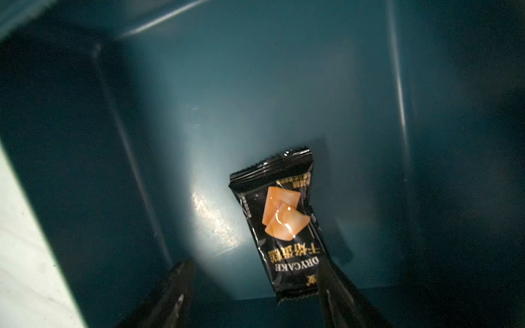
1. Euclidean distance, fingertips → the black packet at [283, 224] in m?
approximately 0.028 metres
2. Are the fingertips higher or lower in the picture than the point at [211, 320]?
higher
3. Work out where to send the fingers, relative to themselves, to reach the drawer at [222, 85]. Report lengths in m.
left by 0.024 metres; up by 0.077 metres; forward by 0.067 metres
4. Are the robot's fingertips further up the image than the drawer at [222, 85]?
no
